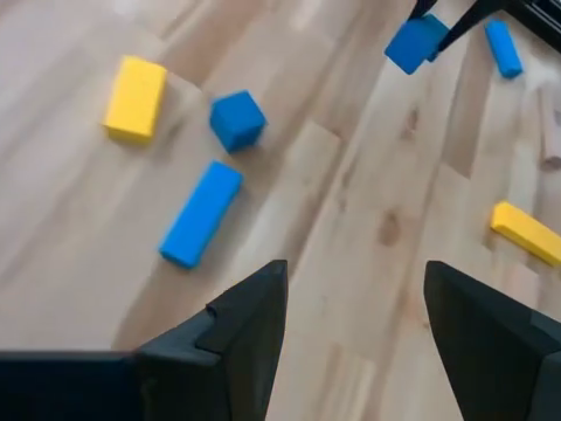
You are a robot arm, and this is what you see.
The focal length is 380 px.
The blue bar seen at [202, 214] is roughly 0.026 m across.
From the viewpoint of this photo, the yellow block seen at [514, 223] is 0.377 m away.
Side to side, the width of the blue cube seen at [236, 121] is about 0.039 m.
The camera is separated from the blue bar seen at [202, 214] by 0.258 m.
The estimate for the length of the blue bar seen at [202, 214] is 0.076 m.
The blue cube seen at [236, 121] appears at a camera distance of 0.276 m.
